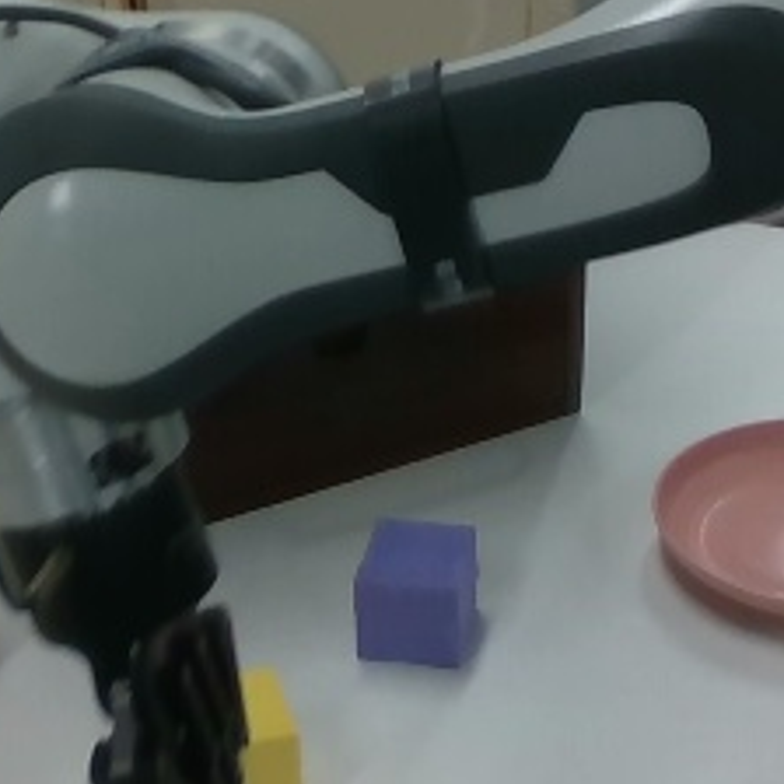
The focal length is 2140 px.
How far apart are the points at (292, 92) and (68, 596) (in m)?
0.20
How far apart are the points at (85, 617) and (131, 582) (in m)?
0.02
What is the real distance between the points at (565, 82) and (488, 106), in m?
0.02
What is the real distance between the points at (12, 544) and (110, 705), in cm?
6.9
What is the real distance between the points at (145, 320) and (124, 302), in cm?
0.8
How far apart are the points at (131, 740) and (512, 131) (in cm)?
28.8
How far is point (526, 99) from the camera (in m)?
0.58
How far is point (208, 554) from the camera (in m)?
0.79
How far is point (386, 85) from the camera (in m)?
0.60
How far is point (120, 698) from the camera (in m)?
0.78
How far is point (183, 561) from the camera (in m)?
0.77
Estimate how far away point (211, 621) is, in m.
0.86
